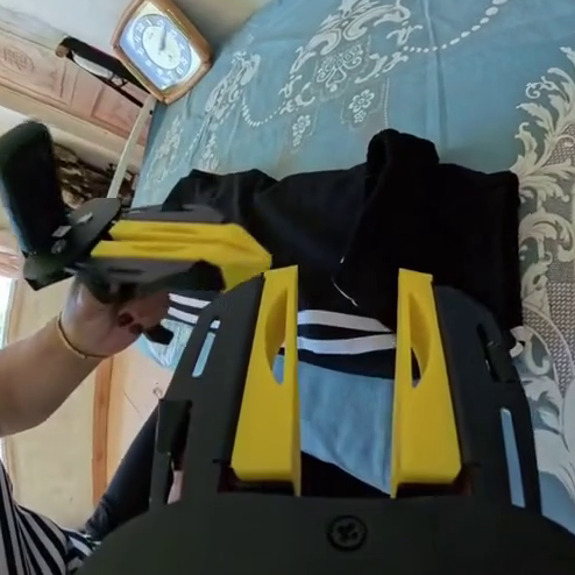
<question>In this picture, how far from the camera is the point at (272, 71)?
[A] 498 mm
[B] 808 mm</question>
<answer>A</answer>
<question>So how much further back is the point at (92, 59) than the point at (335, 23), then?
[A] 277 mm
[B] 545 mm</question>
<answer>B</answer>
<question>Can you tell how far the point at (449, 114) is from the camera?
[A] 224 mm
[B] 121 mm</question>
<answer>A</answer>
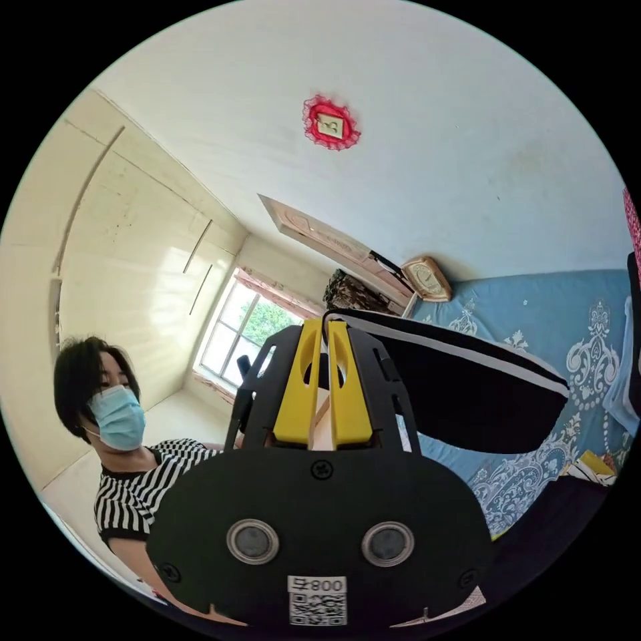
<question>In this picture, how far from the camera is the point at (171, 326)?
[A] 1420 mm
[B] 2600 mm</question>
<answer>B</answer>
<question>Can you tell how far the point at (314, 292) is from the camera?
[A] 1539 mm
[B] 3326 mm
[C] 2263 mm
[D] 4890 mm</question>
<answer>B</answer>
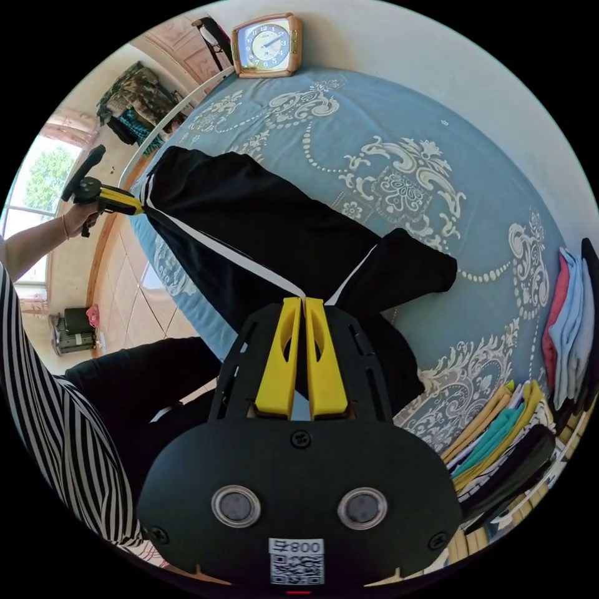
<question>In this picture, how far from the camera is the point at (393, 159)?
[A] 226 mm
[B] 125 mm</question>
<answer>A</answer>
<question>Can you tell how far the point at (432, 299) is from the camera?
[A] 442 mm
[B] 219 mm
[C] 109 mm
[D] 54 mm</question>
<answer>B</answer>
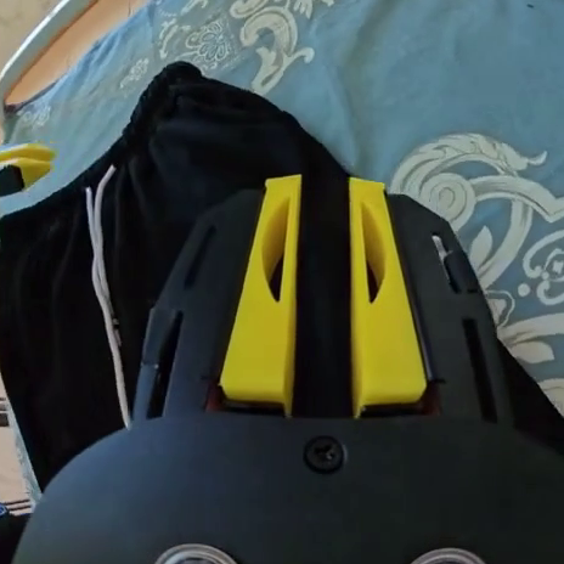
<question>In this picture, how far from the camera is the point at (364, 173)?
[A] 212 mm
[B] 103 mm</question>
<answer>A</answer>
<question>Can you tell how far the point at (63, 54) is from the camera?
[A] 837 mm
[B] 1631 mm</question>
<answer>B</answer>
